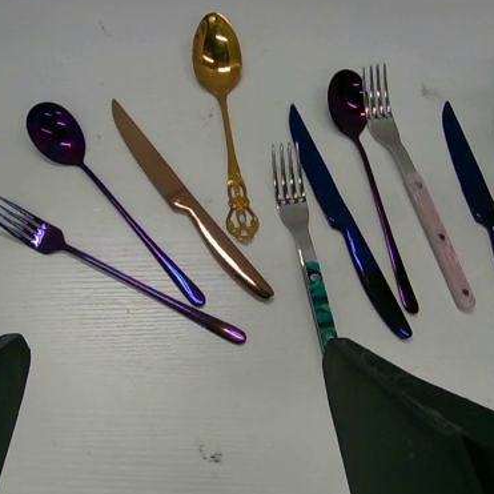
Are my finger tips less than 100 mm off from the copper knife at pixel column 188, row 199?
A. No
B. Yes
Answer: A.
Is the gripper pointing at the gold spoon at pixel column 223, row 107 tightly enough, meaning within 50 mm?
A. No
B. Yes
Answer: A.
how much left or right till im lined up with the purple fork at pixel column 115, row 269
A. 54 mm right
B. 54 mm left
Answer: B.
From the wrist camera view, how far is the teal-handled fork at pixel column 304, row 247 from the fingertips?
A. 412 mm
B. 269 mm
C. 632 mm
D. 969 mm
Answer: B.
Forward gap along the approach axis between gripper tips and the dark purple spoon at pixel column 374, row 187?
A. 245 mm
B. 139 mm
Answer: A.
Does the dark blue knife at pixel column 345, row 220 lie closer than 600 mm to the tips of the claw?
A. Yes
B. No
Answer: A.
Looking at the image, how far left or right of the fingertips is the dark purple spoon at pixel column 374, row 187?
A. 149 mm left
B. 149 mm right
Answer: B.
